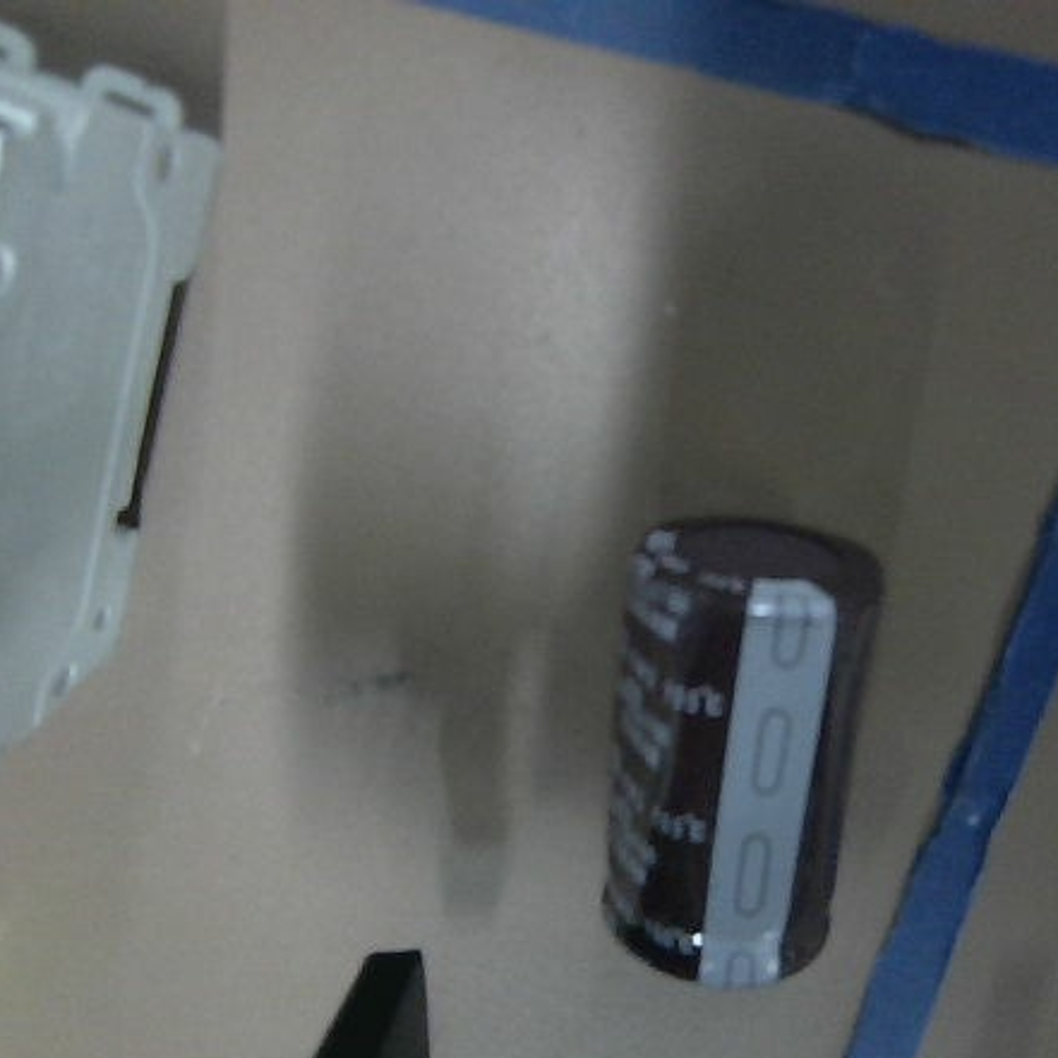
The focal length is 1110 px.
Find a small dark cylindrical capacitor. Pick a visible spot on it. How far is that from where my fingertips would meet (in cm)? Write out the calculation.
Where the fingertips would meet: at (737, 978), depth ~ 16.0 cm
Small dark cylindrical capacitor: at (749, 612), depth ~ 11.9 cm
Forward = object depth - fingertip depth = 11.9 - 16.0 = -4.1 cm
Right of the fingertips ~ -0.2 cm
Down from the fingertips ~ -5.4 cm
Straight-line distance = sqrt(forward**2 + right**2 + down**2) = sqrt((-4.1)**2 + (-0.2)**2 + (-5.4)**2) = 6.8 cm
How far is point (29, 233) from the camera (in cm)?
10.1
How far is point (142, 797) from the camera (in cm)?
16.8
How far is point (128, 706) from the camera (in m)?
0.16
